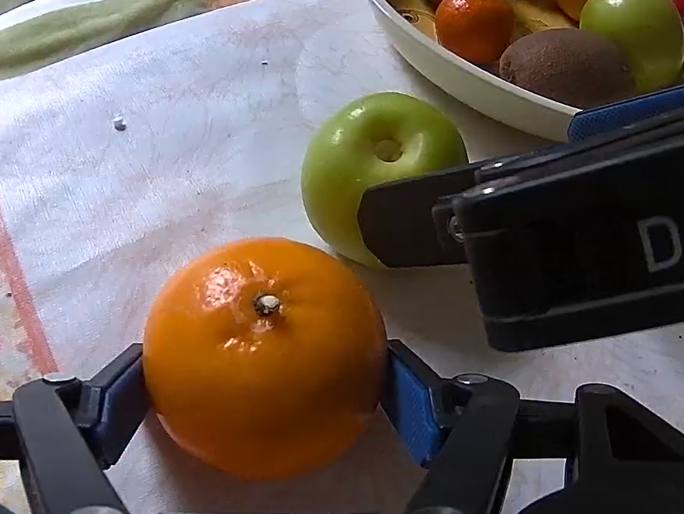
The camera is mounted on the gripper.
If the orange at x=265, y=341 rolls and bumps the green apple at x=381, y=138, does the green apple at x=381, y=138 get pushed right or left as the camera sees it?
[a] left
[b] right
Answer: [b]
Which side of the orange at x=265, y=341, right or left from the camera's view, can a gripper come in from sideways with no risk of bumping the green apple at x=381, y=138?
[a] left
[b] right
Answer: [a]
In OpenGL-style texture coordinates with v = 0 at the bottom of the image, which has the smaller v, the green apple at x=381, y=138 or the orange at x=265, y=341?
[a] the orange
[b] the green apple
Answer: [a]
